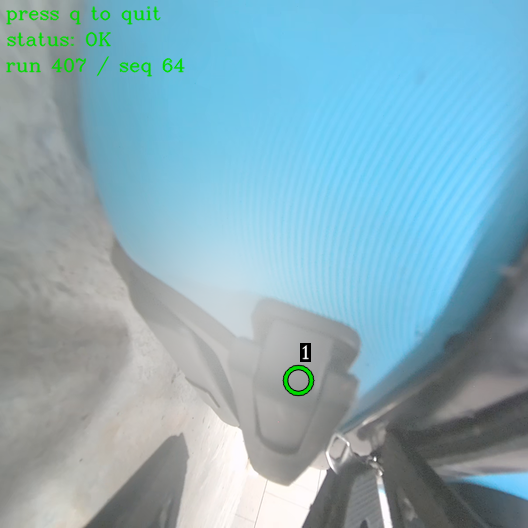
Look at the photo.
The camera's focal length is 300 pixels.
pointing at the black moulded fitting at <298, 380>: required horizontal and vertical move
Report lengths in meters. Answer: right: 0.004 m, up: 0.041 m
